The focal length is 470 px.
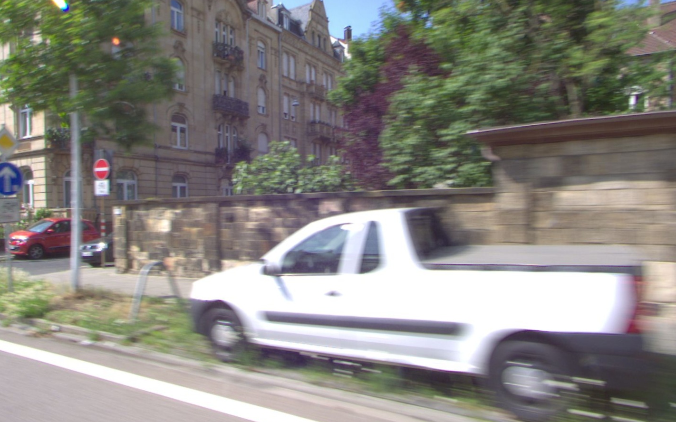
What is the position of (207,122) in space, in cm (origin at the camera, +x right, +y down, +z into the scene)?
(-900, -582, 3145)

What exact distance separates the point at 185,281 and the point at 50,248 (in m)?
11.7

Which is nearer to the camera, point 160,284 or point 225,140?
point 160,284

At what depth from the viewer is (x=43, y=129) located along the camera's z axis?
23.2m

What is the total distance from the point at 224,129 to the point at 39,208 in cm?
1414

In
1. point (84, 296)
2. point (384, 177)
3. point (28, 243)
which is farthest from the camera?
point (28, 243)

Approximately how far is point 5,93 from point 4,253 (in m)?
14.6

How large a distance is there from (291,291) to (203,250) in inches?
257

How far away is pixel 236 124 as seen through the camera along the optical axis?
34109 millimetres

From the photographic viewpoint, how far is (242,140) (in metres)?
34.5

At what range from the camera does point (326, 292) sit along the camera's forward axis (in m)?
4.18

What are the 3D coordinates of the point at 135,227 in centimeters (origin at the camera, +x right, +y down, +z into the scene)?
(-512, 40, 1138)

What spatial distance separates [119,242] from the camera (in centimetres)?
1161

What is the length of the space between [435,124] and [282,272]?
7.13 m

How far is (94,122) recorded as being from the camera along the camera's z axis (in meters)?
7.19

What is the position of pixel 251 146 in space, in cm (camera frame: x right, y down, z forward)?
(-646, -458, 3422)

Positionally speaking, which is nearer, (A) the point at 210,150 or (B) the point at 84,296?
(B) the point at 84,296

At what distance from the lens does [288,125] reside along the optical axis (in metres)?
40.5

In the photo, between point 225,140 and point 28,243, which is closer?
point 28,243

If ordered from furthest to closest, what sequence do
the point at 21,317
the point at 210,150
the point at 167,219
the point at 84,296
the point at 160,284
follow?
the point at 210,150 → the point at 167,219 → the point at 160,284 → the point at 84,296 → the point at 21,317

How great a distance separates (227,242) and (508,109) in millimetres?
6736

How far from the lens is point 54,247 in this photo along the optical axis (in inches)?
716

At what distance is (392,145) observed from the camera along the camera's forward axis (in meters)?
10.6
